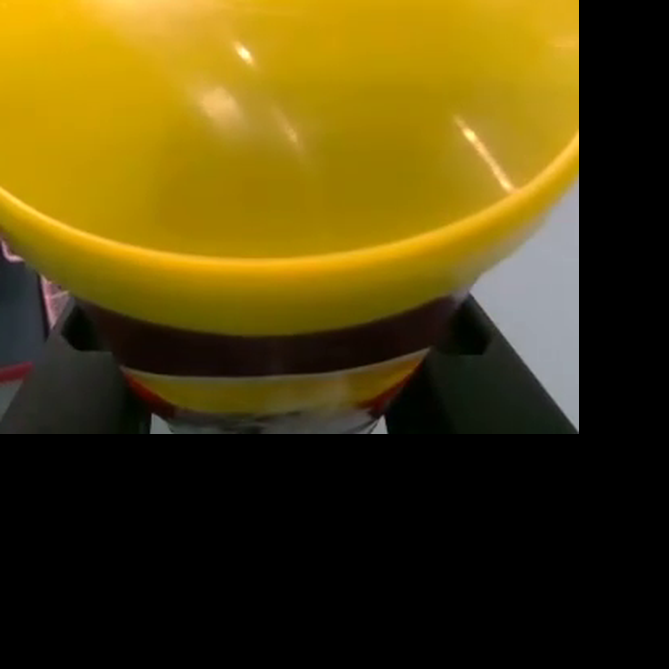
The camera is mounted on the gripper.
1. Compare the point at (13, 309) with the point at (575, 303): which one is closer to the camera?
the point at (13, 309)
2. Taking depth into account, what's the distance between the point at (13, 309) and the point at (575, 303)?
1.42m
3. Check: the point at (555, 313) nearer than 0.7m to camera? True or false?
false
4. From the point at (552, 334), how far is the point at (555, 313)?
0.07m
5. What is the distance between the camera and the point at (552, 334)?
1.48m
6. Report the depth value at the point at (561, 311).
1.53m
